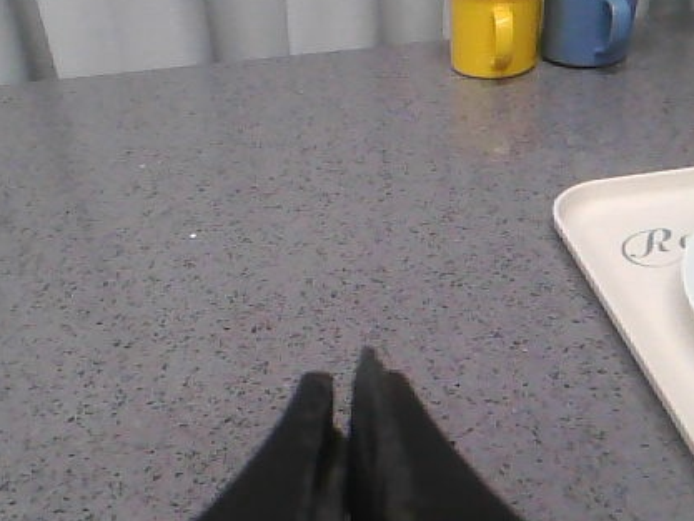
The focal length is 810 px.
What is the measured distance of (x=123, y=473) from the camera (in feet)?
1.07

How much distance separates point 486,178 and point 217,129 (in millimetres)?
209

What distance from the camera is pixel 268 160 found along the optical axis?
0.54 meters

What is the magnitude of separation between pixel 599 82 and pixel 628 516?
401 millimetres

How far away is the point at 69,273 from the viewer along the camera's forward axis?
447 mm

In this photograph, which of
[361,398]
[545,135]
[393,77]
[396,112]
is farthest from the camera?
[393,77]

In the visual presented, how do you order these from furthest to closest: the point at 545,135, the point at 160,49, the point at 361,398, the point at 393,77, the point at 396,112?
the point at 160,49, the point at 393,77, the point at 396,112, the point at 545,135, the point at 361,398

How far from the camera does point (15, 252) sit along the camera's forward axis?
1.540 feet

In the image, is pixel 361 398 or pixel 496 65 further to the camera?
pixel 496 65

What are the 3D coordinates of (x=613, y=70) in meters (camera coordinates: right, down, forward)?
(0.205, -0.146, 0.625)

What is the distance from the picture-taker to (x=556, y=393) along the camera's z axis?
341mm

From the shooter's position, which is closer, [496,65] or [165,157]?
[165,157]

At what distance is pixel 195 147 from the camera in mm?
570

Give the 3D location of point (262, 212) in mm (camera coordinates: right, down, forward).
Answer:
(-51, -29, 487)

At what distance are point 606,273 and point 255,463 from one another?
0.34 metres

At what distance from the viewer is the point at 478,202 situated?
47.7cm

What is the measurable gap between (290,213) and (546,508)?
24.5 centimetres

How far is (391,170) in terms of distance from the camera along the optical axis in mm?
519

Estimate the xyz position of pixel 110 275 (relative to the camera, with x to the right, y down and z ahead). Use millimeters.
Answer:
(-127, 8, 442)

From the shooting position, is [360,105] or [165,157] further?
[360,105]

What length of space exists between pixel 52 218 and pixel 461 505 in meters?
0.46

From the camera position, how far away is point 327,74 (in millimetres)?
670
